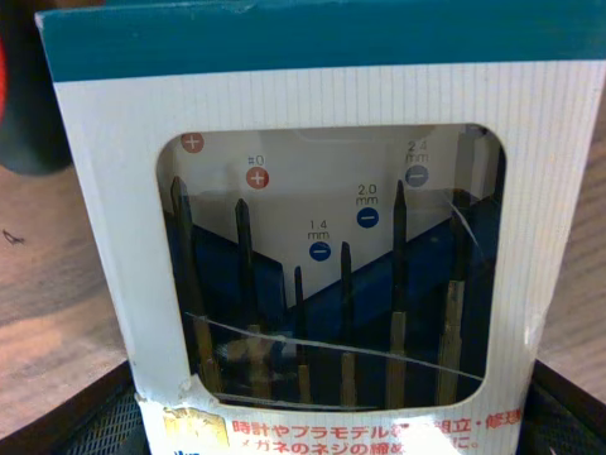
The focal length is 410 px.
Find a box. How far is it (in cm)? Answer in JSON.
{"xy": [330, 147], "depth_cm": 6.5}
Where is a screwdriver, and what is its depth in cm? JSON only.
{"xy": [208, 367], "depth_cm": 7.1}
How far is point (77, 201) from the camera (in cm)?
8.4
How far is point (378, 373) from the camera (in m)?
0.070
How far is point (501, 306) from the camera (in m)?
0.065
